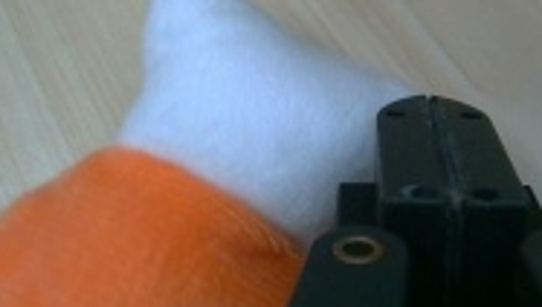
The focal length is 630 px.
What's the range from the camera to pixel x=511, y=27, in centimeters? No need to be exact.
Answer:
The depth is 14 centimeters.
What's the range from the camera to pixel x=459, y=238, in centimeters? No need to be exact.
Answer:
The depth is 7 centimeters.
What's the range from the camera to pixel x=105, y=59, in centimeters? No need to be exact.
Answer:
The depth is 16 centimeters.
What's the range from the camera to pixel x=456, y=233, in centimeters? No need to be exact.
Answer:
The depth is 7 centimeters.
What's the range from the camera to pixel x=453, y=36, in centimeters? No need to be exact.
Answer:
The depth is 14 centimeters.
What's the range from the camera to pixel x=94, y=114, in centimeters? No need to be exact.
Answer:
The depth is 15 centimeters.
